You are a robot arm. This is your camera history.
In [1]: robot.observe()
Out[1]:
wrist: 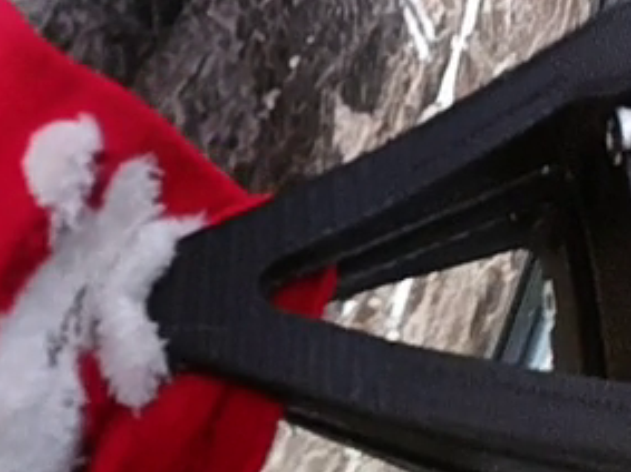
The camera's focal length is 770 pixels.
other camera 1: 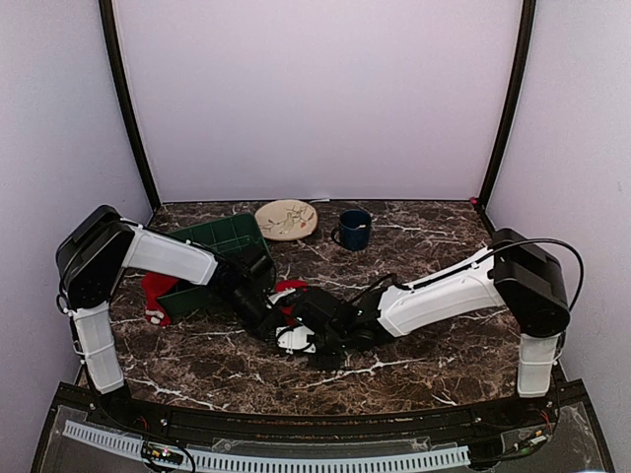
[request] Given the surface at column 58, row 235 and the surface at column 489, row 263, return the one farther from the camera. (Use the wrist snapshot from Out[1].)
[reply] surface at column 489, row 263
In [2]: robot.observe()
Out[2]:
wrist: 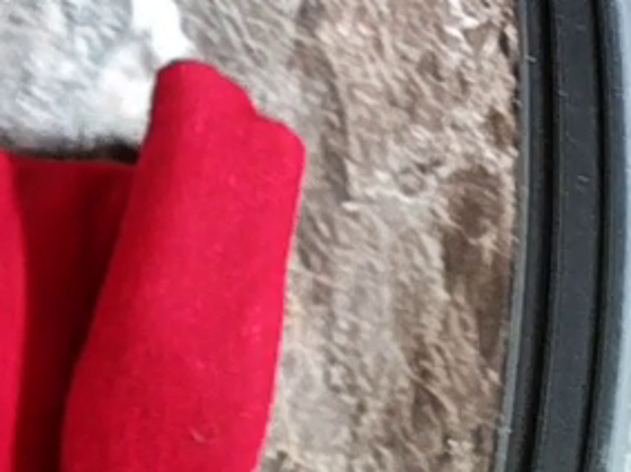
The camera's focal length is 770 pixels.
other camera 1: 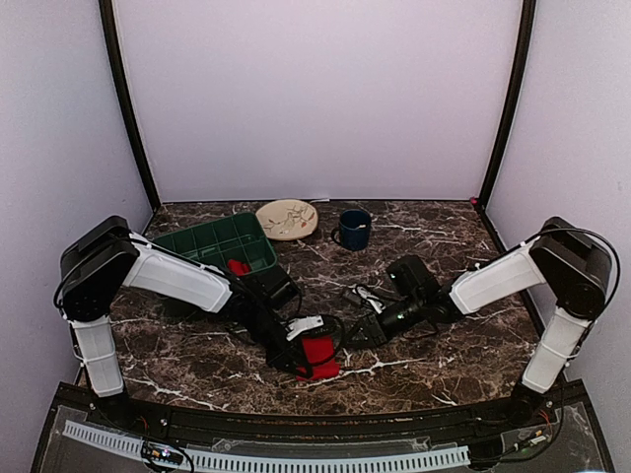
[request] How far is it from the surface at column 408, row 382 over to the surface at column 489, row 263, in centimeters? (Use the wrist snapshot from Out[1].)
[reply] 15.4
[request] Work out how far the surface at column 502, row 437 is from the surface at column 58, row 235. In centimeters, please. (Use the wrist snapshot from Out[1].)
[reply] 5.4
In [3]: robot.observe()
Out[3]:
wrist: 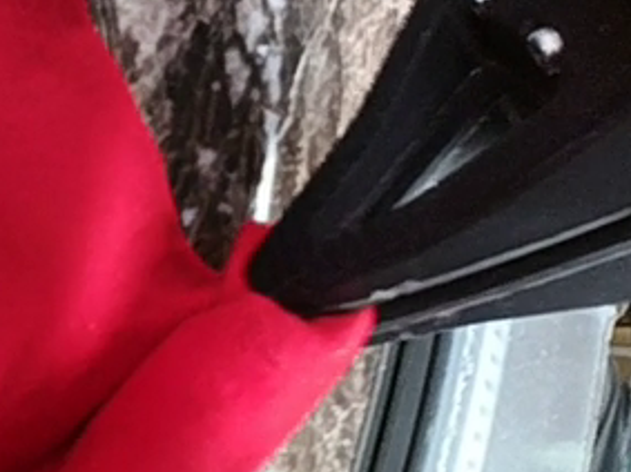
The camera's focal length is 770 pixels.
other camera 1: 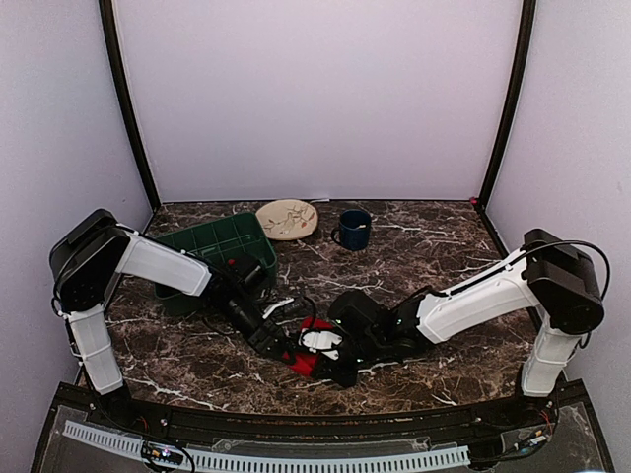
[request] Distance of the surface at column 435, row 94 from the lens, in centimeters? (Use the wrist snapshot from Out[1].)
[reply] 17.7
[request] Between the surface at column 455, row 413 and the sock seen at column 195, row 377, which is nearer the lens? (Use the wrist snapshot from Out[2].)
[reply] sock seen at column 195, row 377
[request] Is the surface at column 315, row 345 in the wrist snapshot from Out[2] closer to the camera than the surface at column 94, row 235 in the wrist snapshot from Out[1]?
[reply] no
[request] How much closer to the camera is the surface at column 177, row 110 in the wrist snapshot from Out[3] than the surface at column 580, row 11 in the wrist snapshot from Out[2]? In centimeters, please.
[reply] 6.6
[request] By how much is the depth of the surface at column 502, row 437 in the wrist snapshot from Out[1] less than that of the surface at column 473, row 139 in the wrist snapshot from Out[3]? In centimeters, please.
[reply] 6.5
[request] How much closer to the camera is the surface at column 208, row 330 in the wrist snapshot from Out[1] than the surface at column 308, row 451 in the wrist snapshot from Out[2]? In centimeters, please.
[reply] 3.1
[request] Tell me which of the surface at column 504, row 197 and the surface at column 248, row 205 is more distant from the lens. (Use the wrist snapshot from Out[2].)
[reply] surface at column 504, row 197
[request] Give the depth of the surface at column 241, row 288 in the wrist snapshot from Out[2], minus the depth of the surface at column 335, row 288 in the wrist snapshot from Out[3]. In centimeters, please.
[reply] -3.6
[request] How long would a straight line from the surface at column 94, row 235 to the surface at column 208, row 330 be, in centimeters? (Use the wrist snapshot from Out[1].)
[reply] 1.8
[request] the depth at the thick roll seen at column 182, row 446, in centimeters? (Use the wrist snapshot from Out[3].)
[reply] 10.1
